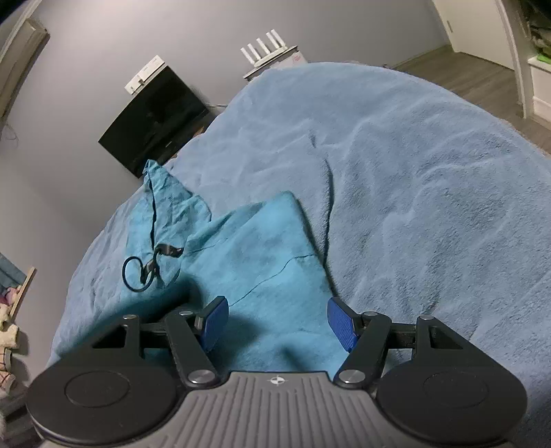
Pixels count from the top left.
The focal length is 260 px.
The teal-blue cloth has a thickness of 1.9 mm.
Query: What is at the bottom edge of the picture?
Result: Black gripper fingers
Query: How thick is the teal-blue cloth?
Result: 1.9 mm
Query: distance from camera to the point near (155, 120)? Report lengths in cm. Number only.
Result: 164.6
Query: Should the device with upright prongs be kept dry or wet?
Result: Dry
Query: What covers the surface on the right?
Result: It is covered with rumpled grey-blue fabric.
